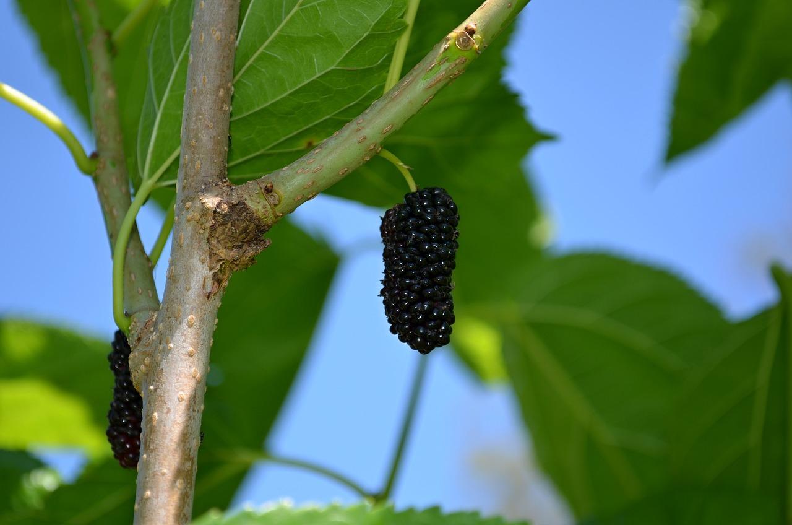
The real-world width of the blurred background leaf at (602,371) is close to 7.4 cm.
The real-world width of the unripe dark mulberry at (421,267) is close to 1.1 cm.
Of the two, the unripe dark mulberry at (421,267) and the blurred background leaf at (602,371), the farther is the blurred background leaf.
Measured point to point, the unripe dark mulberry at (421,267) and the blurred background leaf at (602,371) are 18.0 cm apart.
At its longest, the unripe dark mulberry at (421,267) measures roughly 2.5 cm.
